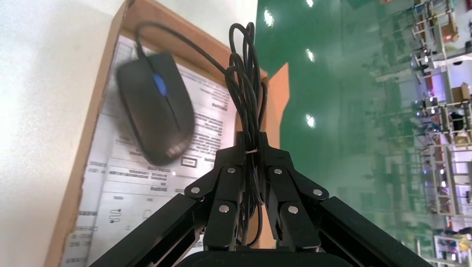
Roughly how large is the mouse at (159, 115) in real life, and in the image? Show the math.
Real span ≈ 10.7 cm
Edges: (141, 57), (174, 160)
Span in the image = √((174 − 141)² + (160 − 57)²) = 108 px
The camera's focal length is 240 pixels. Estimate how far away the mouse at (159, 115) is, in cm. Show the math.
Distance = focal length × real span / span in the image = 240 × 10.7 / 108 = 23.8 cm
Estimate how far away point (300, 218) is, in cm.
8.4
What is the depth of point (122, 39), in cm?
23.9
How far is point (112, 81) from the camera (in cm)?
23.2
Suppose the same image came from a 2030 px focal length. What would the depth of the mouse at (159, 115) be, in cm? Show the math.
Distance = focal length × real span / span in the image = 2030 × 10.7 / 108 = 201.1 cm
